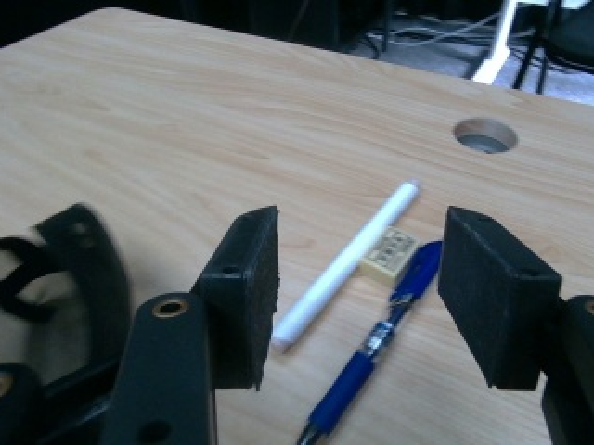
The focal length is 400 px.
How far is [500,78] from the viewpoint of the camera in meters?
1.513

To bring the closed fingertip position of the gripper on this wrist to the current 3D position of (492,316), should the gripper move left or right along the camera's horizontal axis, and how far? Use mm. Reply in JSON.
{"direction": "right", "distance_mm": 22}

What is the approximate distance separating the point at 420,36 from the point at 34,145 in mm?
1807

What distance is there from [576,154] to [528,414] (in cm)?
21.0

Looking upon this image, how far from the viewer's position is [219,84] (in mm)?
404

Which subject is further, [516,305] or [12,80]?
[12,80]

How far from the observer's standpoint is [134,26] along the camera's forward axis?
52.9 cm

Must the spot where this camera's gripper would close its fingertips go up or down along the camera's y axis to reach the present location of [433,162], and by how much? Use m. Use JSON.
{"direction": "up", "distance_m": 0.052}

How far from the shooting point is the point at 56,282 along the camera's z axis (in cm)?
23.1

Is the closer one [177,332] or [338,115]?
[177,332]

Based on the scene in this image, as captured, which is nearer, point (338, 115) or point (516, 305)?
point (516, 305)

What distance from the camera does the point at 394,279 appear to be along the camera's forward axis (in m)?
0.216

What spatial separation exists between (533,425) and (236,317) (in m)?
0.164

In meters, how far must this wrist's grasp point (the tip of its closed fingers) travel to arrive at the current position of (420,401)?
0.110

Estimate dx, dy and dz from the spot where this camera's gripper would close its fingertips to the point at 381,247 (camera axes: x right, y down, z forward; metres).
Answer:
(0.033, 0.008, 0.116)

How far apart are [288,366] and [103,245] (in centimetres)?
10.5

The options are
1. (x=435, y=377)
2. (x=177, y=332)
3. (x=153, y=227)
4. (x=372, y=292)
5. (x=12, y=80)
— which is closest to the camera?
(x=177, y=332)

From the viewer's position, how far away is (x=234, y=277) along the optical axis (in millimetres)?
73

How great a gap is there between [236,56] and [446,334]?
1.215 feet

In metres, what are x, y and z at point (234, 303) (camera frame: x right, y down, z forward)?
(-0.011, 0.015, 0.074)

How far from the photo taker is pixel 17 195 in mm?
306

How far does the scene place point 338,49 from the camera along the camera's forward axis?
5.049 feet

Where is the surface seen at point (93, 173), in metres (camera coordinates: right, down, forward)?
(-0.155, -0.038, 0.318)

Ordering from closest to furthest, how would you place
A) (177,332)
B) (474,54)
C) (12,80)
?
1. (177,332)
2. (12,80)
3. (474,54)

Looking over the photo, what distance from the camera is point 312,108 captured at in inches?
14.23

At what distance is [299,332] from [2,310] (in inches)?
5.96

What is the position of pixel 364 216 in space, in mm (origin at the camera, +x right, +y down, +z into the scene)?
(45, -4, 265)
